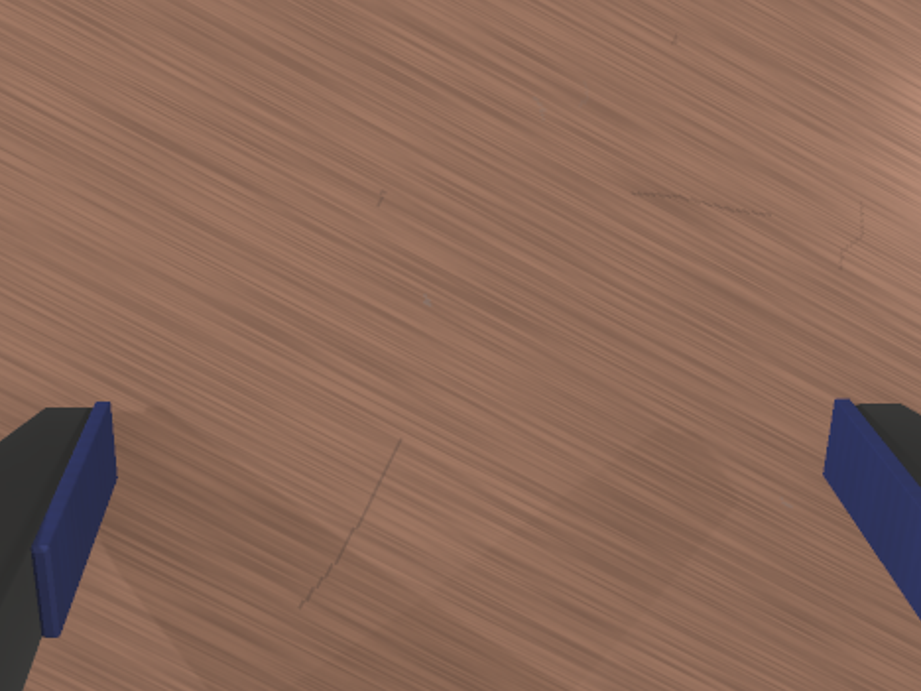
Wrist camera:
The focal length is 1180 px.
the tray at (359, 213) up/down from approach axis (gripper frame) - 1.8 centimeters up
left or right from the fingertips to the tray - left
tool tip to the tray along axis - 1.5 centimeters
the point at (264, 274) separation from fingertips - 2.7 centimeters
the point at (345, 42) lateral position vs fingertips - 1.2 centimeters left
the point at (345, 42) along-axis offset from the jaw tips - 2.3 centimeters
